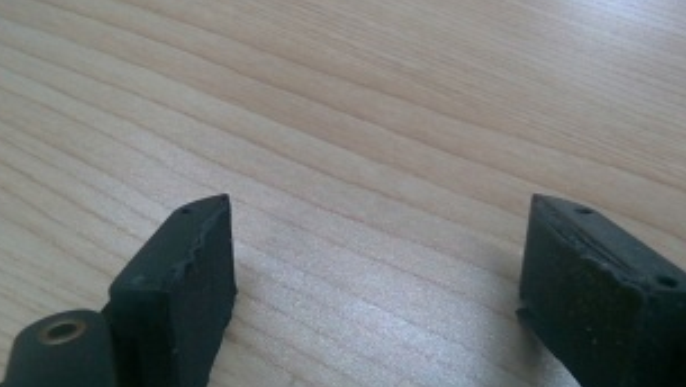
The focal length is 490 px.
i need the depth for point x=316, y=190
12.2 centimetres.

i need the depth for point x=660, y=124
13.3 centimetres.

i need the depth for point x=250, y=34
14.9 centimetres.

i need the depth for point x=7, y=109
13.5 centimetres.

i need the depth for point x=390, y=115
13.4 centimetres.

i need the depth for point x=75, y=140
12.9 centimetres.

